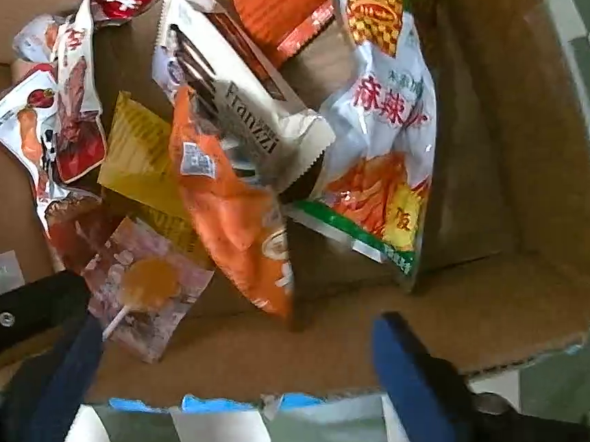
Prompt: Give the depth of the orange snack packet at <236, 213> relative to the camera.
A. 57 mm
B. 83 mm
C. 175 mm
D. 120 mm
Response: C

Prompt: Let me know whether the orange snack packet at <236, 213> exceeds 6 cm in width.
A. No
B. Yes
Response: A

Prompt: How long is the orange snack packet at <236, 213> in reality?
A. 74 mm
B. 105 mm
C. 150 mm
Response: B

